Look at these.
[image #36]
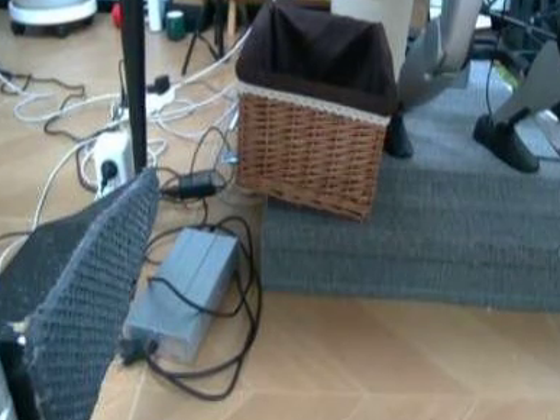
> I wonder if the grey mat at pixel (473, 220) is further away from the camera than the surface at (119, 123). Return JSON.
{"value": false}
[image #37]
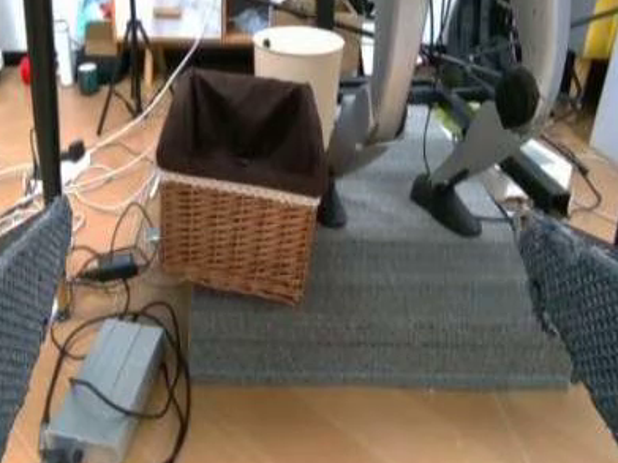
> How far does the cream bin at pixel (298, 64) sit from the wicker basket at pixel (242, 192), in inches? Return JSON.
{"value_in": 18.0}
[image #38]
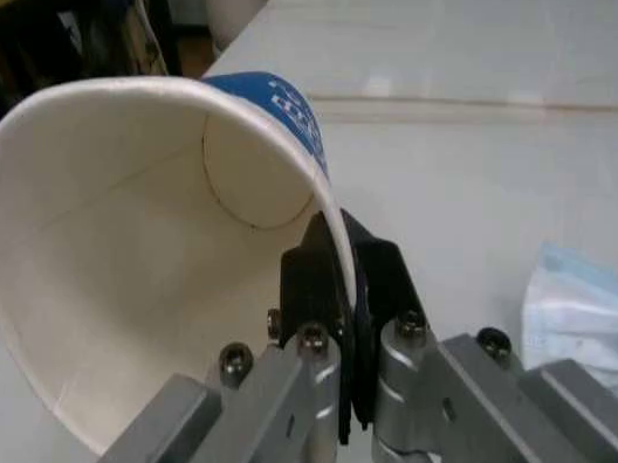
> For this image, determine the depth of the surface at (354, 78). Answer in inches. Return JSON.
{"value_in": 15.4}
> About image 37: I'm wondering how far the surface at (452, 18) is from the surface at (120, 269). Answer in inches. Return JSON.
{"value_in": 68.2}
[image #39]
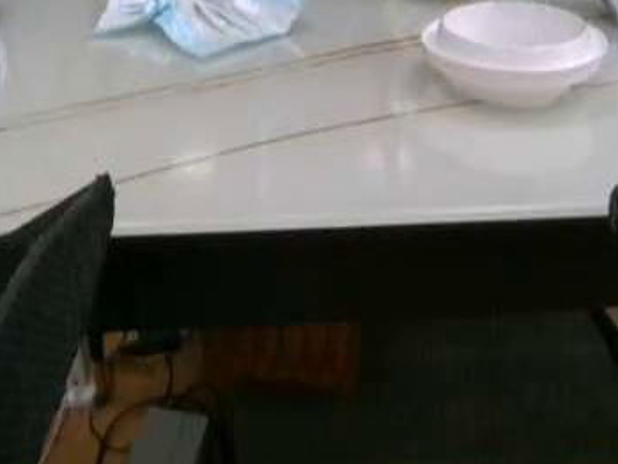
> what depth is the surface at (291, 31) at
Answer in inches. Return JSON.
{"value_in": 15.3}
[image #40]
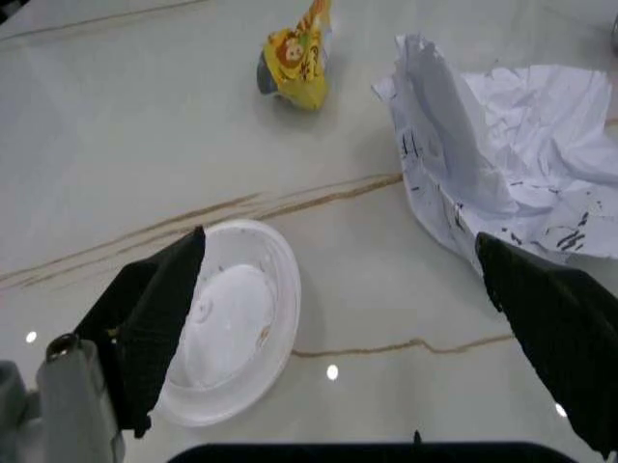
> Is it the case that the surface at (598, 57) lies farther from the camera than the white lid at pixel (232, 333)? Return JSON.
{"value": true}
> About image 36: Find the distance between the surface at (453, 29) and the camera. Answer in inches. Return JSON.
{"value_in": 36.5}
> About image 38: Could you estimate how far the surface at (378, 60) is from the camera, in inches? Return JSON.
{"value_in": 16.2}
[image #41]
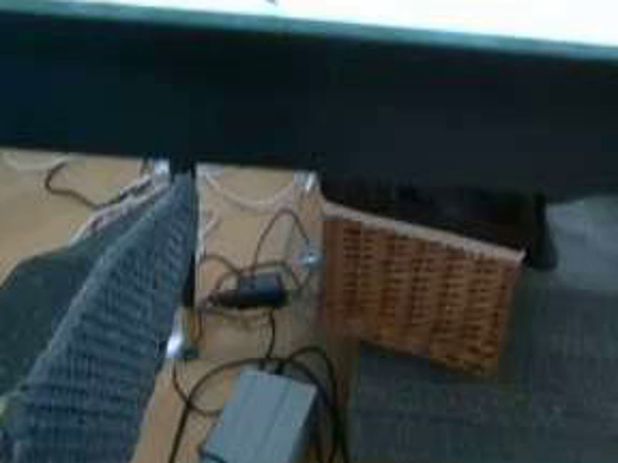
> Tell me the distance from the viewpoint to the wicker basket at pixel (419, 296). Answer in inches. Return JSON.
{"value_in": 41.2}
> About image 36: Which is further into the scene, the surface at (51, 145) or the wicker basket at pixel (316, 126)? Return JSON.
{"value": "surface at (51, 145)"}
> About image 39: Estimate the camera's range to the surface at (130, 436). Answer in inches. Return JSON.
{"value_in": 46.9}
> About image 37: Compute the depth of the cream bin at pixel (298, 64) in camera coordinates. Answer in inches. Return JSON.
{"value_in": 51.0}
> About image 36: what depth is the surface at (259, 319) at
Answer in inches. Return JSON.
{"value_in": 37.3}
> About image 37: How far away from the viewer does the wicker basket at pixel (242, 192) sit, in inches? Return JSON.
{"value_in": 36.7}
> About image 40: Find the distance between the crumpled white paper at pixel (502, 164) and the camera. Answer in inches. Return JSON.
{"value_in": 6.7}
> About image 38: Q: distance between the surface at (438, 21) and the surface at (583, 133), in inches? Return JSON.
{"value_in": 8.4}
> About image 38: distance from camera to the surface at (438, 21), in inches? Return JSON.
{"value_in": 18.2}
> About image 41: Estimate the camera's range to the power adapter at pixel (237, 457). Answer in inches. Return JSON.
{"value_in": 42.4}
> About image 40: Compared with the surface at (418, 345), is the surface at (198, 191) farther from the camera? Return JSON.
{"value": true}
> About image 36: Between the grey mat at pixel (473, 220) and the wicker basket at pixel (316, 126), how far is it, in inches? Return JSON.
{"value_in": 14.9}
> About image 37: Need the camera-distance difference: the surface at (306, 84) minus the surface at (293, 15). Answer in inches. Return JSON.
{"value_in": -28.3}
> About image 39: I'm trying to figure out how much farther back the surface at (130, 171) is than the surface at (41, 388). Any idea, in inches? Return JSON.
{"value_in": 6.3}
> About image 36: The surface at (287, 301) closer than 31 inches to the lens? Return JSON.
{"value": false}
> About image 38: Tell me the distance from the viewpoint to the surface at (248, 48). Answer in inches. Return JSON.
{"value_in": 18.1}
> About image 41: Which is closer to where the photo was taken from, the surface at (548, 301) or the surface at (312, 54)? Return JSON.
{"value": "surface at (312, 54)"}
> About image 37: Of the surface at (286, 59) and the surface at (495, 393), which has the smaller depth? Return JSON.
{"value": "surface at (495, 393)"}
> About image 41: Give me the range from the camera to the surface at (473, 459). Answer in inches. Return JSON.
{"value_in": 42.5}
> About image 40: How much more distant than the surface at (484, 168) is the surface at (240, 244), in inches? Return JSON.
{"value_in": 1.9}
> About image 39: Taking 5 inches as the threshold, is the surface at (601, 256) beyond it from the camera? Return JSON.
{"value": true}
